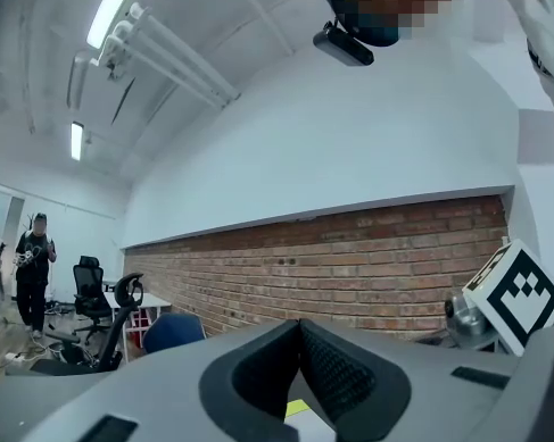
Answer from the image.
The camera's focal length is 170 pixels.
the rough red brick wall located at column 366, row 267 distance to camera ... 0.70 metres.
